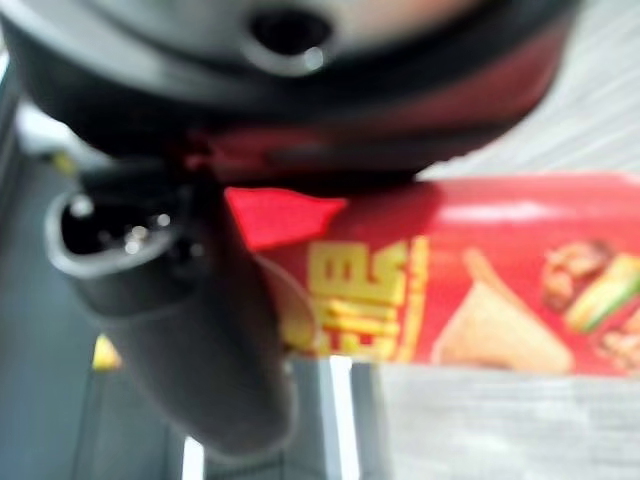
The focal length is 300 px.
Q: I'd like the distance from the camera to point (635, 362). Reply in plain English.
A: In this image, the depth of point (635, 362) is roughly 72 millimeters.
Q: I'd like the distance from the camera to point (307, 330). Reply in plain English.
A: In this image, the depth of point (307, 330) is roughly 73 millimeters.
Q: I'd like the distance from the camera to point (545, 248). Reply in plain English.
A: In this image, the depth of point (545, 248) is roughly 66 millimeters.
